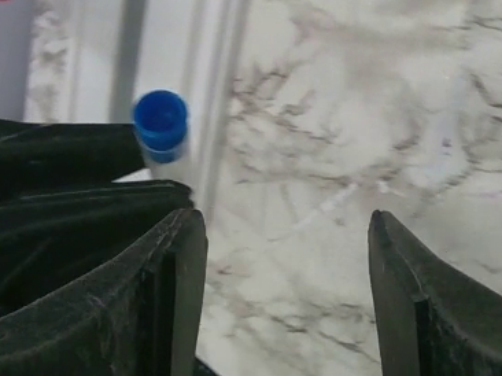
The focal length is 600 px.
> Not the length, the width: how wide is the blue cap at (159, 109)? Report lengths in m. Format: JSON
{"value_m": 0.013}
